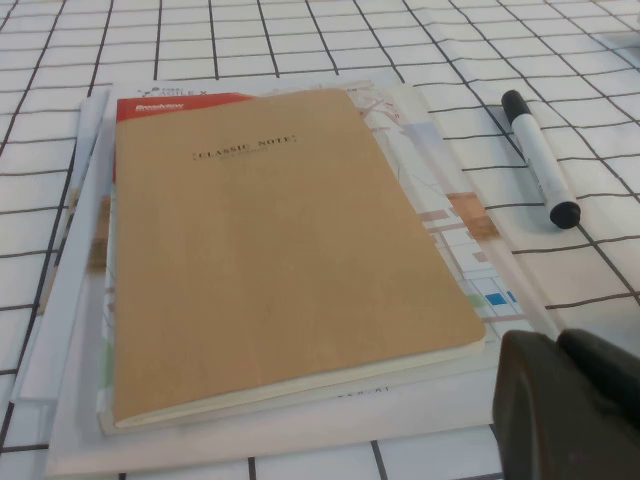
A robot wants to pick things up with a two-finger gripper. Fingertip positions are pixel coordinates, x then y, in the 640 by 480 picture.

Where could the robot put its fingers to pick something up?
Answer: [[504, 155], [560, 155]]

